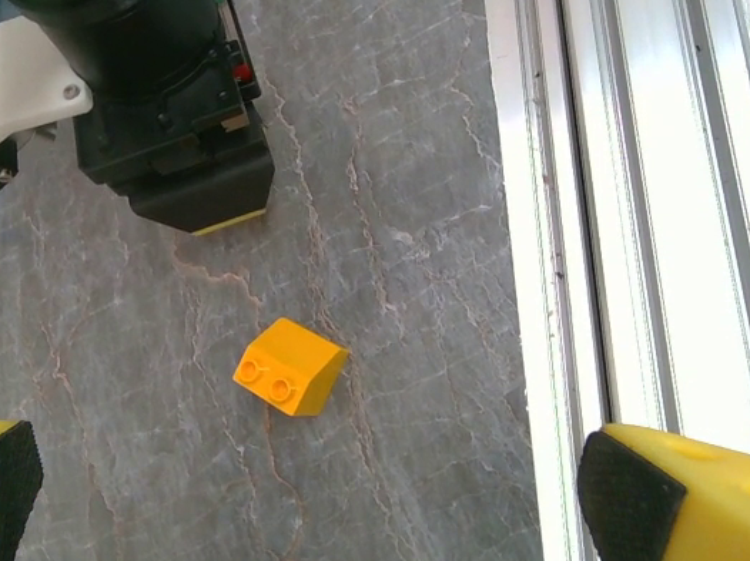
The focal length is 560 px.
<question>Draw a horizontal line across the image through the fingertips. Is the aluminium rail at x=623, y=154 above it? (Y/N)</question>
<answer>Y.</answer>
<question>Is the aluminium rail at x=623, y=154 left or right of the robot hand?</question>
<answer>Right, judging by the image.</answer>
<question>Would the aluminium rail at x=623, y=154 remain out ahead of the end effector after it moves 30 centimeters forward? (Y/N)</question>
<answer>N</answer>
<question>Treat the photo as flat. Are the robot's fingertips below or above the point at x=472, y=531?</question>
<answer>The robot's fingertips appear above the point at x=472, y=531 in the photo.</answer>
